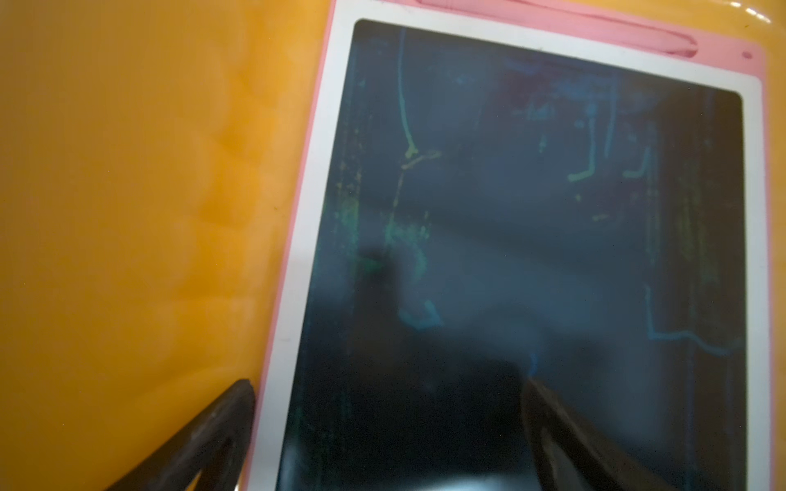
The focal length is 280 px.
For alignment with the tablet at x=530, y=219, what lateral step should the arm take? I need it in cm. right by 5.3
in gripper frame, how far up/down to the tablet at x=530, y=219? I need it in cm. up by 4.8
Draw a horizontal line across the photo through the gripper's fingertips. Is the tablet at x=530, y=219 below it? no
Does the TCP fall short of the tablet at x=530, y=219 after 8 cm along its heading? no
